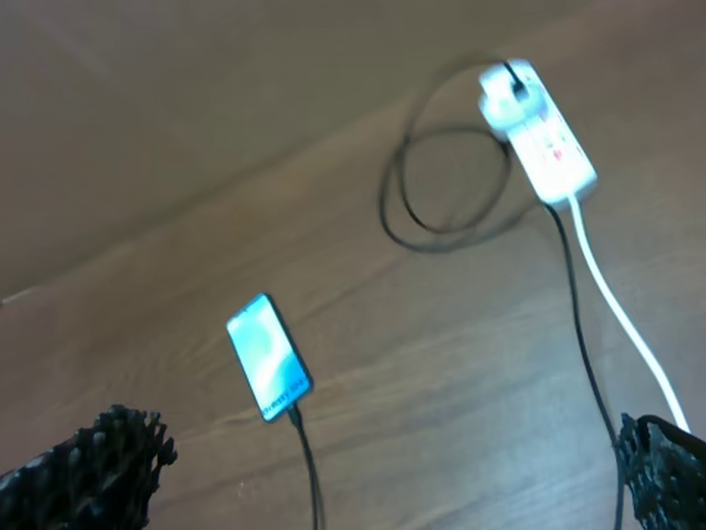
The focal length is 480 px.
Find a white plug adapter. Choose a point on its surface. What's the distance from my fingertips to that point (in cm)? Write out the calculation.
Where the fingertips would meet: at (397, 438), depth ≈ 9.5 cm
White plug adapter: at (522, 112), depth ≈ 54.0 cm
Ahead = object depth − fingertip depth = 54.0 − 9.5 = 44.5 cm
Right of the fingertips ≈ 14.1 cm
Down from the fingertips ≈ -20.5 cm
Total distance = √(ahead² + right² + down²) = √(44.5² + 14.1² + (-20.5)²) = 51.0 cm
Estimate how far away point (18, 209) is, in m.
0.75
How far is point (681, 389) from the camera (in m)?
0.42
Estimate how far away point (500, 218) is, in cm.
55.8
